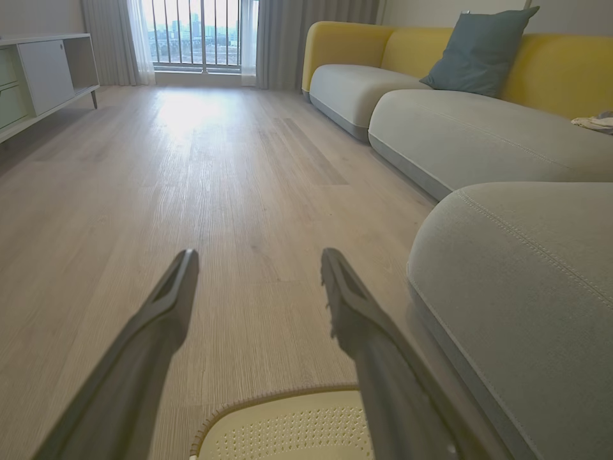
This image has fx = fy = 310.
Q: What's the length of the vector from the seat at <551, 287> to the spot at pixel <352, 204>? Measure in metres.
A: Roughly 0.8 metres in a straight line.
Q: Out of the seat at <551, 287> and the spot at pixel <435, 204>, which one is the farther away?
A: The spot at pixel <435, 204> sits farther back.
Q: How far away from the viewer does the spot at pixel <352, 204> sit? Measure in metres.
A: 1.3 metres, roughly.
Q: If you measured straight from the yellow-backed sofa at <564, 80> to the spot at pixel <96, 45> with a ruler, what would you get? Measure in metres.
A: Around 3.5 metres.
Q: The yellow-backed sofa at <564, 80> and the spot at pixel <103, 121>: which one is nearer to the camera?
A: The yellow-backed sofa at <564, 80> sits closer.
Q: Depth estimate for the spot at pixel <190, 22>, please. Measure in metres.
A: Looks like 3.0 metres.
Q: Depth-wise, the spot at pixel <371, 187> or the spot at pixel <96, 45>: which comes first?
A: The closer one is the spot at pixel <371, 187>.
